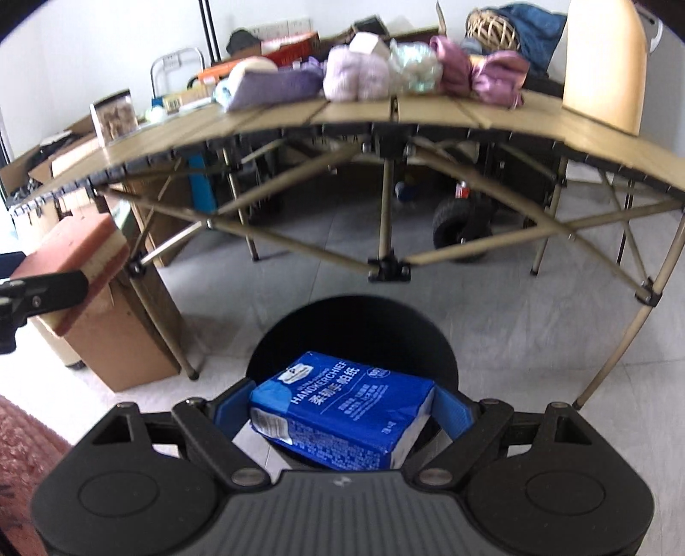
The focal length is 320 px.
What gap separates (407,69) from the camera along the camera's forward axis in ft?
0.785

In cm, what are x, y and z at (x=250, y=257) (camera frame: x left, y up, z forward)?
(29.5, 16.0, 95.9)

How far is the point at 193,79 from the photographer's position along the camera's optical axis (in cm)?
66.9

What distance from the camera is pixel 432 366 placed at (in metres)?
0.370

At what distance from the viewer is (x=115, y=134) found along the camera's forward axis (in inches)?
15.82

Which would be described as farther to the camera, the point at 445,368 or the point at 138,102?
the point at 138,102

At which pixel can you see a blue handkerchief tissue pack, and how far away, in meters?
(338,410), 0.111 meters

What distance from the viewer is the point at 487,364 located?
619 millimetres

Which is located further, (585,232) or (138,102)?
(138,102)

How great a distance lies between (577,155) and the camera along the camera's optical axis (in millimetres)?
153

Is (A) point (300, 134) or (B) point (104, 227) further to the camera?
(A) point (300, 134)

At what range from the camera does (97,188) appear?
313mm

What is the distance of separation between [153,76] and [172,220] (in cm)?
81.8

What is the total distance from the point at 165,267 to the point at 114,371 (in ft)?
1.653

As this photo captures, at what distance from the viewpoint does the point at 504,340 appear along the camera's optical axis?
657 millimetres

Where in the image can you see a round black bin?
(355, 324)

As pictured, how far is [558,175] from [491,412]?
750 millimetres

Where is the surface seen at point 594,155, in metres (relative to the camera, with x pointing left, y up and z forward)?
(-0.172, 0.106, 0.149)

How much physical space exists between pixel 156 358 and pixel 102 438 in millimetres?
641
